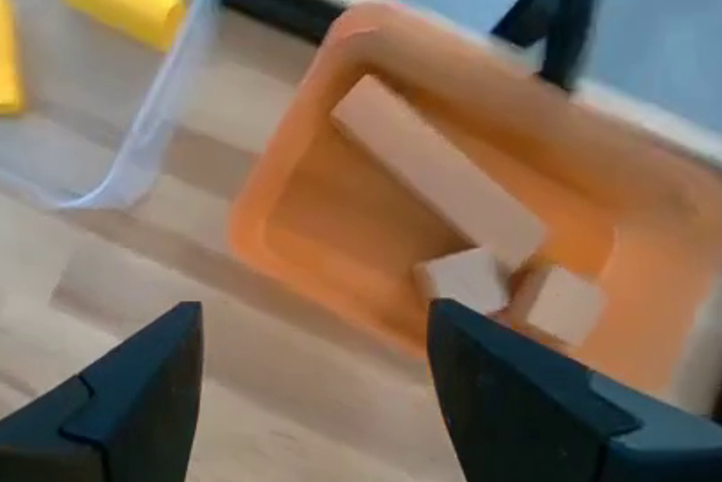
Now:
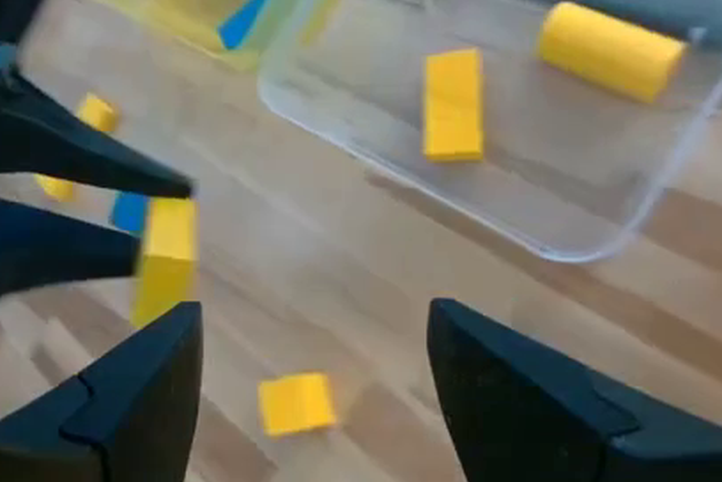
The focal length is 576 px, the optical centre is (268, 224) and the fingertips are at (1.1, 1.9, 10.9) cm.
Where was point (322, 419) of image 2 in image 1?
out of view
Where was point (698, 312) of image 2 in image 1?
[216, 239]
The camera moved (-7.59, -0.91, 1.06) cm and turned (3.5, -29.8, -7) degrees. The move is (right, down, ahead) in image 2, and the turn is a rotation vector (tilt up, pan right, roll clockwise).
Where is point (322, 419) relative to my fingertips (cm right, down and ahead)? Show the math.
Same point in image 1: out of view, so can't triangulate
Estimated depth ≈ 33.2 cm
Right of the camera = (x - centre x) · depth / focal length = (322 - 268) · 33.2 / 576 = 3.1 cm
Down from the camera = (y - centre y) · depth / focal length = (419 - 224) · 33.2 / 576 = 11.2 cm
Offset = (right, down, depth) - fingertips = (3.1, 11.2, 33.2) - (1.1, 1.9, 10.9) = (2.0, 9.3, 22.3) cm
Between the fingers? no
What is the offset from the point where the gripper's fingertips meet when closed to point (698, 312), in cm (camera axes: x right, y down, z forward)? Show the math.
Same point in image 1: (216, 239)
Lens distortion: small
With the camera's turn undone = (216, 239) rotated by (-3.5, 29.8, 7) degrees = (528, 291)
Shift in x = 528 - 698 = -170 px
Pixels from centre = 528 - 268 = 260 px
Depth = (focal length · move right - pixels from centre · move ahead) / shift = (576 · (-7.59) - 260 · 1.06) / (-170) = (-4371.84 - 275.6) / (-170) = -4647.44 / (-170) = 27.3 cm
Right of the camera ≈ 20.6 cm
Down from the camera ≈ 4.3 cm
Offset = (right, down, depth) - fingertips = (20.6, 4.3, 27.3) - (1.1, 1.9, 10.9) = (19.5, 2.4, 16.4) cm
Between the fingers? no
